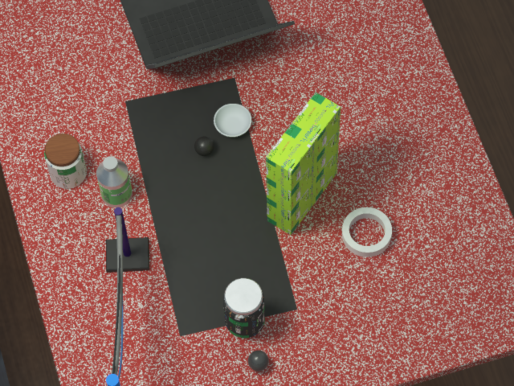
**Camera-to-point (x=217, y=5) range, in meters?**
3.69 m

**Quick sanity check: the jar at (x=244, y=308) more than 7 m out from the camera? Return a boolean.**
False

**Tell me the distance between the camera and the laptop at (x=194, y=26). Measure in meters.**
3.67 m

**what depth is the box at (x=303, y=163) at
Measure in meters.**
3.23 m

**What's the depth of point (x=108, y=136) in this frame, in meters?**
3.56 m

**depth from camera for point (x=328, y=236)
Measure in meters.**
3.45 m

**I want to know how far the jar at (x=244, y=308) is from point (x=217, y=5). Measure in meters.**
0.80 m

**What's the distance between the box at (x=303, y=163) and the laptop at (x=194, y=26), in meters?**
0.59 m

